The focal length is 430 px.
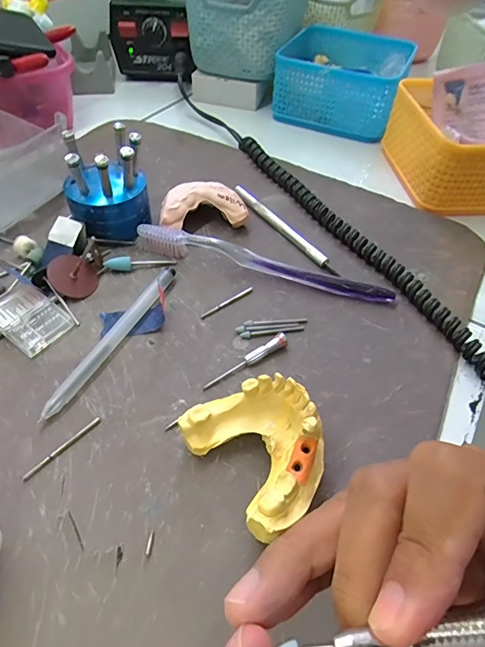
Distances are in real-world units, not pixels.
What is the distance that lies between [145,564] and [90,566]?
2.4 centimetres

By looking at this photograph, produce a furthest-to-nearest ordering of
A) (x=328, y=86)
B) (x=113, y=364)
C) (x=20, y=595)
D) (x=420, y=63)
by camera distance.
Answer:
1. (x=420, y=63)
2. (x=328, y=86)
3. (x=113, y=364)
4. (x=20, y=595)

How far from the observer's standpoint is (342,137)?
45.6 centimetres

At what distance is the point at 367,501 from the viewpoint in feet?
0.396

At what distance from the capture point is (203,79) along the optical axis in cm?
47.9

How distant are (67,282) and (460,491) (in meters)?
0.254

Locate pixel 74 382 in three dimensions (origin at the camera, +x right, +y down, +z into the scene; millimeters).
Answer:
(-93, 32, 237)

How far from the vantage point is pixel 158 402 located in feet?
0.785

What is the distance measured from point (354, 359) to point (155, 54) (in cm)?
45.3

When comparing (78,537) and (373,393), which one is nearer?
(78,537)

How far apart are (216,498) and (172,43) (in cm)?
50.4

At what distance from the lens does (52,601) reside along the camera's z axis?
17.7 cm

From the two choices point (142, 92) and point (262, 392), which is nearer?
point (262, 392)

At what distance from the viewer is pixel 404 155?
39.4cm

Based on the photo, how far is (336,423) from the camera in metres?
0.235

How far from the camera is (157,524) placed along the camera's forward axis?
19.8cm

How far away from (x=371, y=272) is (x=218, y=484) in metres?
0.192

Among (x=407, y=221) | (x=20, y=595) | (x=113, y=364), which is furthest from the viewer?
(x=407, y=221)

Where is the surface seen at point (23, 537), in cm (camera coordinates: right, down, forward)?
(-9.8, 9.6, 19.1)

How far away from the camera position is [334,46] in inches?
19.89

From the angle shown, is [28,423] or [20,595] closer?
[20,595]

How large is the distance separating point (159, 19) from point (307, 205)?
1.001ft

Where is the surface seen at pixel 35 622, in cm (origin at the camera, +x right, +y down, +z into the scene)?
(-8.3, 12.0, 17.2)
